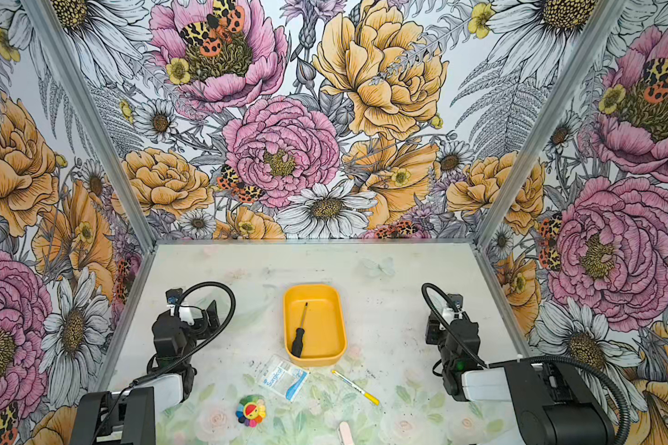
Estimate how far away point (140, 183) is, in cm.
108.8
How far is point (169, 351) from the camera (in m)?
0.692
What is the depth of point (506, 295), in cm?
114.9
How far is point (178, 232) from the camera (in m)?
1.250
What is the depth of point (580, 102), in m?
0.842
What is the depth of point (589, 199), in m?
0.816
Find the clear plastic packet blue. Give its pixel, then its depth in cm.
(282, 377), 91.4 cm
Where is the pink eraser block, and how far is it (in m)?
(348, 443), 0.791 m
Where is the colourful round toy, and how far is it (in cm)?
(251, 410), 84.9 cm
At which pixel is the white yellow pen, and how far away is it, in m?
(370, 397), 0.886 m
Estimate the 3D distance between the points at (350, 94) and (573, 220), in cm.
64.0
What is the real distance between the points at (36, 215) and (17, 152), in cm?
12.9
